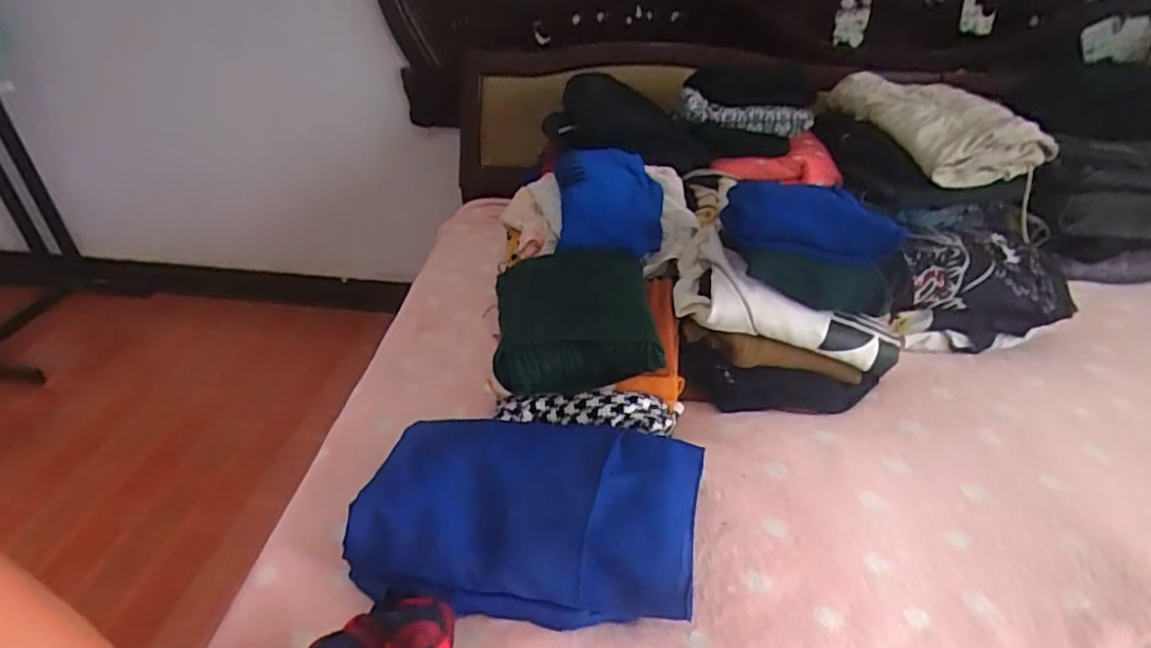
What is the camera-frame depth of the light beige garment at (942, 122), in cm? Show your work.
Edge pixels: (843, 78), (1031, 173)
Real size parallel to the image plane ≈ 34.9 cm
Size in the image = √((1031 - 843)² + (173 - 78)²) = 211 px
Focal length ≈ 640 px
Depth = focal length · real size / size in the image = 640 · 34.9 / 211 = 105.9 cm
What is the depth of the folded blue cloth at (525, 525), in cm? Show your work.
Edge pixels: (347, 511), (693, 538)
Real size parallel to the image plane ≈ 36.0 cm
Size in the image = √((693 - 347)² + (538 - 511)²) = 347 px
Depth = focal length · real size / size in the image = 640 · 36.0 / 347 = 66.4 cm
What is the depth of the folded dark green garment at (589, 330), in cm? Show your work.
Edge pixels: (492, 358), (664, 358)
Real size parallel to the image plane ≈ 21.0 cm
Size in the image = 664 - 492 = 172 px
Depth = focal length · real size / size in the image = 640 · 21.0 / 172 = 78.1 cm
